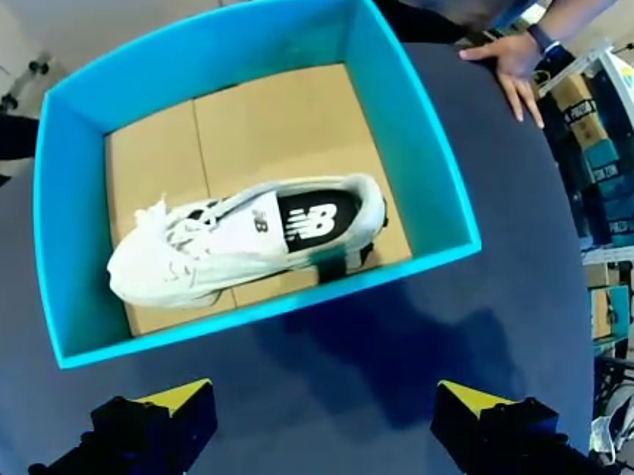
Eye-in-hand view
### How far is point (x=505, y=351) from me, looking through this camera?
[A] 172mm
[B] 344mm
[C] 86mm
B

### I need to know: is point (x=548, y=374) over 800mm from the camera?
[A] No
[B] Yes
A

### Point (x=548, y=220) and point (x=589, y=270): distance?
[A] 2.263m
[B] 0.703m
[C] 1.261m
C

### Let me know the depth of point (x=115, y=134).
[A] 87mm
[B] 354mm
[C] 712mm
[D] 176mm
B

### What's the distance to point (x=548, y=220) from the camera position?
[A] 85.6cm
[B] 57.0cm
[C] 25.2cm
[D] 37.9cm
D

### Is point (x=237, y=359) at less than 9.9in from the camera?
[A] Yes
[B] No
B

